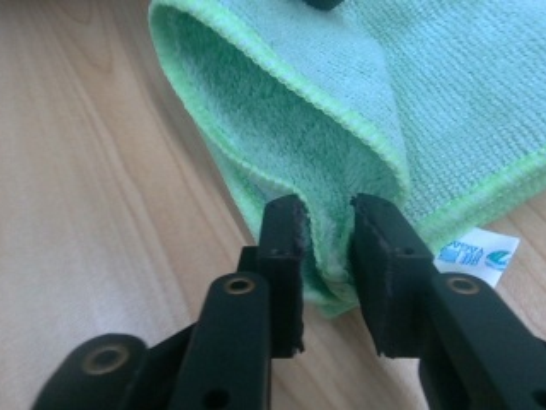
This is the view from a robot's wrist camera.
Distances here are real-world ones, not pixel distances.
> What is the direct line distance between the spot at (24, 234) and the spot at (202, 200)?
~6.8 centimetres
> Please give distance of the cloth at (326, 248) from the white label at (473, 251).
~4.0 centimetres
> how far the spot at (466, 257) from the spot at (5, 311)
~14.7 centimetres
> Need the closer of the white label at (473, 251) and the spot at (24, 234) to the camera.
The white label at (473, 251)
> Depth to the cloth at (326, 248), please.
~9.0 centimetres
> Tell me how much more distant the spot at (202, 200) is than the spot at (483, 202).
~5.0 centimetres
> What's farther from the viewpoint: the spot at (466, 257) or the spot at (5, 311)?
The spot at (5, 311)
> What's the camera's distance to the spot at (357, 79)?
~9.5 centimetres
